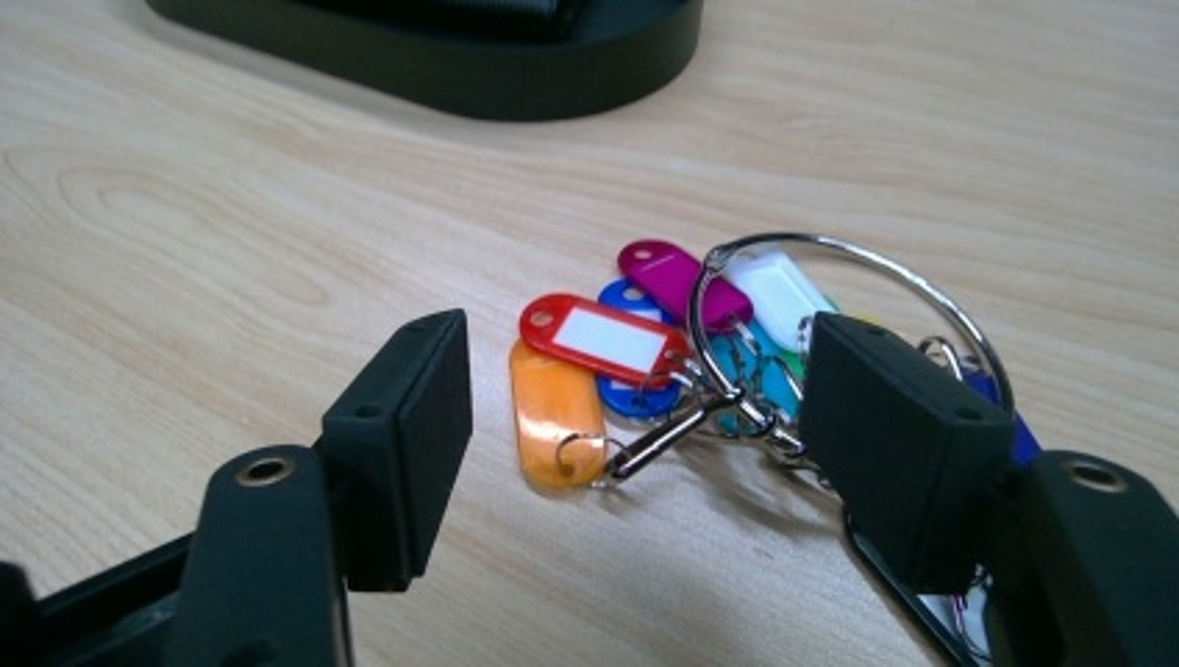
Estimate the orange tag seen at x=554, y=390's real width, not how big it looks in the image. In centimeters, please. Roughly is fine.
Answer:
2 cm or so.
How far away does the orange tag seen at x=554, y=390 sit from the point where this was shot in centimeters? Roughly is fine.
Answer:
15 cm from the camera.
